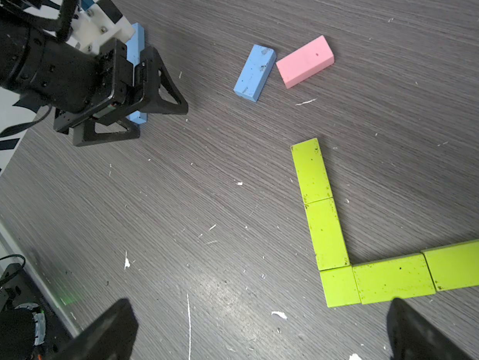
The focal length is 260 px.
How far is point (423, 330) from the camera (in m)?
0.075
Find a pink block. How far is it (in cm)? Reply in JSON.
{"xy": [305, 61], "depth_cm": 29.4}
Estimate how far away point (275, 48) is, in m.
0.331
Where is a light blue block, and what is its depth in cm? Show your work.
Location: (254, 73)
Opposite edges: (244, 97), (267, 47)
Apparent size = √((267 - 244)² + (97 - 47)²) = 55 px
Real size ≈ 6.4 cm
Depth = focal length · real size / apparent size = 260 · 6.4 / 55 = 30.3 cm
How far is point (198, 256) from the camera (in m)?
0.306
